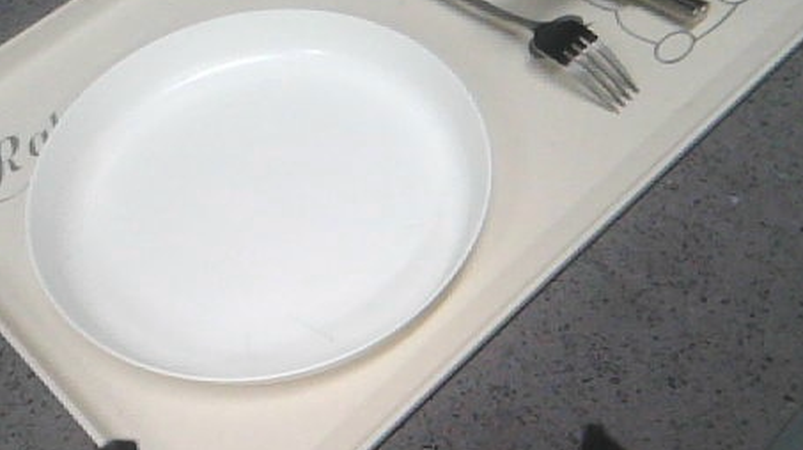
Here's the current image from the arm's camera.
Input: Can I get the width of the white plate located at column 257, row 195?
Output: 186 millimetres or so.
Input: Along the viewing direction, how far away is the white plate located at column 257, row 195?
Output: Roughly 364 millimetres.
